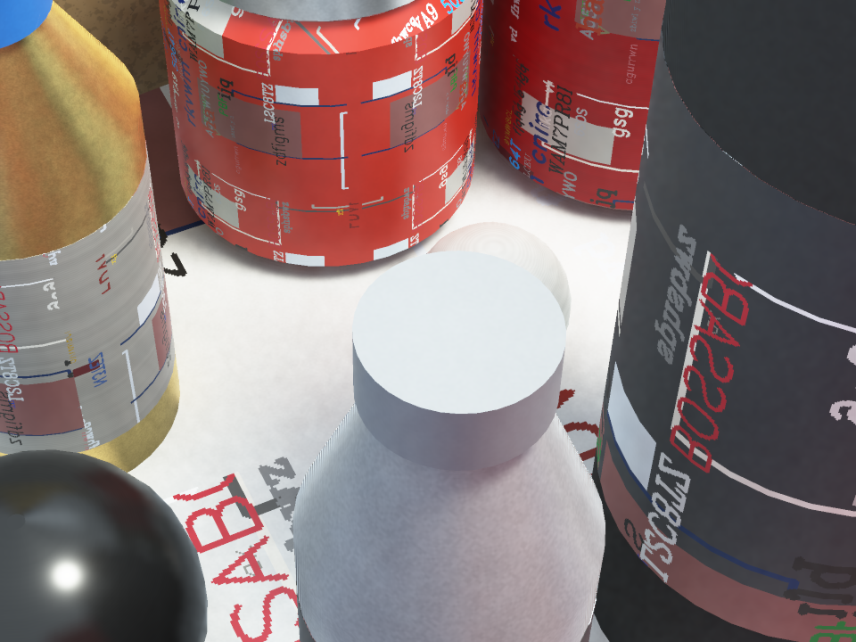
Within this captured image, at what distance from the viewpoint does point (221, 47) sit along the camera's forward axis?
0.406m

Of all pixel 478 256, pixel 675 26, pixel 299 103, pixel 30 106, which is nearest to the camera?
pixel 478 256

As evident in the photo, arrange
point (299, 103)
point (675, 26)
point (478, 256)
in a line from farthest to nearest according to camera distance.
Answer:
point (299, 103)
point (675, 26)
point (478, 256)

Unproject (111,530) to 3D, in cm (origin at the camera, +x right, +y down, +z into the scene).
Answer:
(-6.1, 4.0, 33.2)

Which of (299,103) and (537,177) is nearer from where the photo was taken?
(299,103)

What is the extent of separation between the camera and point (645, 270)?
0.311 meters

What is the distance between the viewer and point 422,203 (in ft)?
1.477

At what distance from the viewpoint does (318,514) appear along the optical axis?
26.8 cm

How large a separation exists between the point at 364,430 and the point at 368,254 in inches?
7.93

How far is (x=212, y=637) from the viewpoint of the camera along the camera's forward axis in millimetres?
388

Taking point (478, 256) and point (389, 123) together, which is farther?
point (389, 123)

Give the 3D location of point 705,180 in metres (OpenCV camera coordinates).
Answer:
(0.044, -0.022, 0.278)

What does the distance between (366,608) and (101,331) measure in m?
0.137

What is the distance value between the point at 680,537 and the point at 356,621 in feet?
0.313

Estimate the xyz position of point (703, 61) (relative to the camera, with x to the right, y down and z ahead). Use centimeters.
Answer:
(4.2, -4.0, 26.6)

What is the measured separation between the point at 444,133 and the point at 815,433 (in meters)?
0.168

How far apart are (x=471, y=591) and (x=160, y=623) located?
97 millimetres

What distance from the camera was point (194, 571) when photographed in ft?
1.143

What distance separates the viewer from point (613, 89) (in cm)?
43.9

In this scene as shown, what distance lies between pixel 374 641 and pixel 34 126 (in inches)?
5.21

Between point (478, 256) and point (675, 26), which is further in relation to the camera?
point (675, 26)

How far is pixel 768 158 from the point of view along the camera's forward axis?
262 mm

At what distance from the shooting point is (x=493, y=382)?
23.7 centimetres
